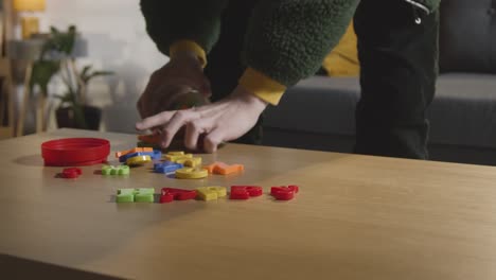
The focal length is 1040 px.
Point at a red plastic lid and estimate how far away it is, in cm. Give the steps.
Location: (75, 152)
Endpoints: (41, 154), (109, 150)
Apparent size = √((109 − 41)² + (154 − 150)²) = 68 px
True size ≈ 9.0 cm
Depth = focal length × true size / apparent size = 1040 × 9.0 / 68 = 137.6 cm
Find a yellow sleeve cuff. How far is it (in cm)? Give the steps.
Location: (262, 86)
Endpoints: (242, 75), (281, 97)
Apparent size = √((281 − 242)² + (97 − 75)²) = 45 px
True size ≈ 6.1 cm
Depth = focal length × true size / apparent size = 1040 × 6.1 / 45 = 141.0 cm
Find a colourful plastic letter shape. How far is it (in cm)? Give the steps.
Location: (149, 154)
Endpoints: (119, 157), (161, 153)
Apparent size = √((161 − 119)² + (157 − 153)²) = 42 px
True size ≈ 5.8 cm
Depth = focal length × true size / apparent size = 1040 × 5.8 / 42 = 143.6 cm
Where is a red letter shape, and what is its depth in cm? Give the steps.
Location: (176, 194)
Endpoints: (160, 195), (195, 193)
Apparent size = √((195 − 160)² + (195 − 193)²) = 35 px
True size ≈ 4.0 cm
Depth = focal length × true size / apparent size = 1040 × 4.0 / 35 = 118.9 cm
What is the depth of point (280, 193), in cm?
120.7
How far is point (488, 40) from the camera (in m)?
2.985
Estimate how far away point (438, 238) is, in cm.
108.1
